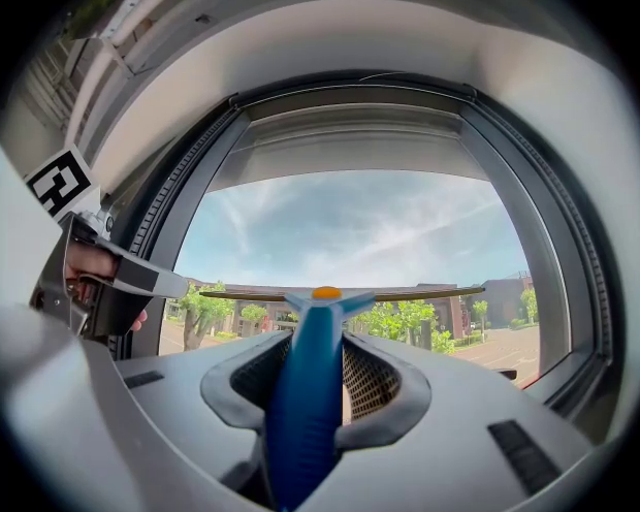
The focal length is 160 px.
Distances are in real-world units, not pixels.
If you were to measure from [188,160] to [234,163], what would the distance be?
250 mm

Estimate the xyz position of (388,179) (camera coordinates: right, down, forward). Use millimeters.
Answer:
(188, -210, 380)

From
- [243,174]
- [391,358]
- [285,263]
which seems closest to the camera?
[391,358]

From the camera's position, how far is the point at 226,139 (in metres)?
0.34

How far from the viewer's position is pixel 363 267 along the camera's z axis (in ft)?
1.05

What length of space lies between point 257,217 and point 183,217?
19.2 centimetres

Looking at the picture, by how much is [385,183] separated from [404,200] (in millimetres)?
72

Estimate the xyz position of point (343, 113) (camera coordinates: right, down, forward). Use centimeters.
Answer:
(8.3, -49.9, 42.6)

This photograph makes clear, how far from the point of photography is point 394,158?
1.306 feet

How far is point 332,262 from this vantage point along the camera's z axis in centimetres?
33.7

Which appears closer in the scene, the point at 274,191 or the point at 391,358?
the point at 391,358

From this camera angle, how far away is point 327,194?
1.307ft

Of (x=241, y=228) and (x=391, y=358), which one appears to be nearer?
(x=391, y=358)

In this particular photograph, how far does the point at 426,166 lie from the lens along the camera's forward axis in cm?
36.8

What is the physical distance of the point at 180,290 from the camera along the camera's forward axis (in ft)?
0.41

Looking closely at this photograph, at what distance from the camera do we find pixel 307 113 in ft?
1.41

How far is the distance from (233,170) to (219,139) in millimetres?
149

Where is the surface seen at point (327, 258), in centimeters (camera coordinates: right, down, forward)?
(1.7, 0.6, 34.2)

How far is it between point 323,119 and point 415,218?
462 millimetres

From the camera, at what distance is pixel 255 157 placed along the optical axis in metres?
0.48

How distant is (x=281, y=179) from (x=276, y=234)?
19.3 cm

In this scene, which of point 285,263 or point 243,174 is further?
point 243,174

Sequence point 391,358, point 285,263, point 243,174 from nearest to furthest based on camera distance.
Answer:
1. point 391,358
2. point 285,263
3. point 243,174
